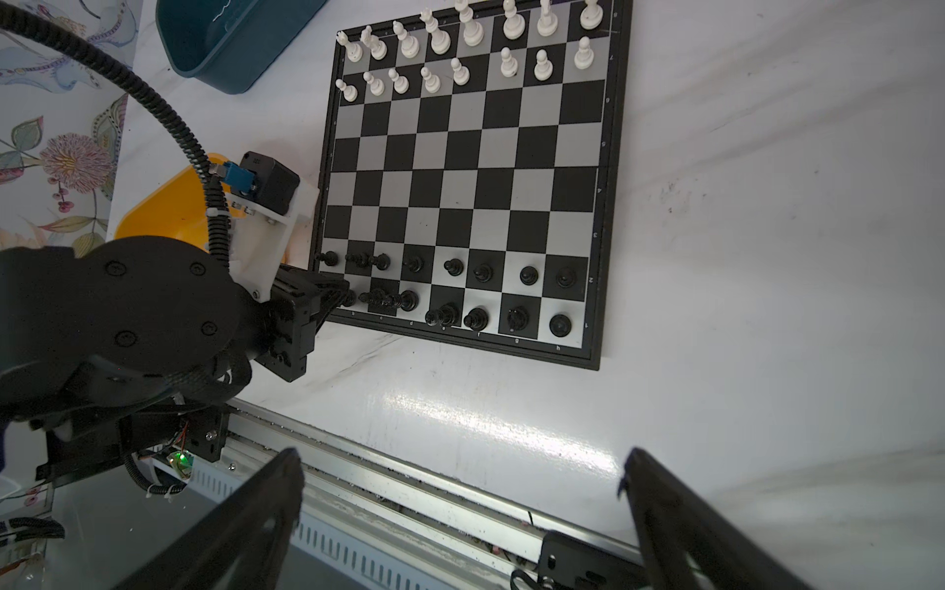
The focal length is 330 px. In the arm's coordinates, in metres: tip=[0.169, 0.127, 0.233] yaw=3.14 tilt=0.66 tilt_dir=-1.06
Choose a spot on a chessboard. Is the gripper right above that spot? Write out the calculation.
Chessboard: at (467, 179)
Going straight down, the gripper lands at: (544, 361)
Gap right in the image: about -0.065 m
Gap up in the image: about 0.163 m
Image right, in the arm's axes = (cos(yaw), sin(yaw)) = (cos(3.14), sin(3.14)) = (-1.000, 0.002)
Image up, in the arm's axes = (-sin(yaw), cos(yaw)) = (-0.002, -1.000)
Move = gap right * image right + gap up * image up = -0.065 * (-1.000, 0.002) + 0.163 * (-0.002, -1.000) = (0.065, -0.163) m
New position = tip + move = (0.169, 0.127) + (0.065, -0.163) = (0.234, -0.036) m
Distance to move = sqrt(0.065^2 + (-0.163)^2) = 0.175 m
Lined up (within 0.02 m)? 0.175 >= 0.02, so no
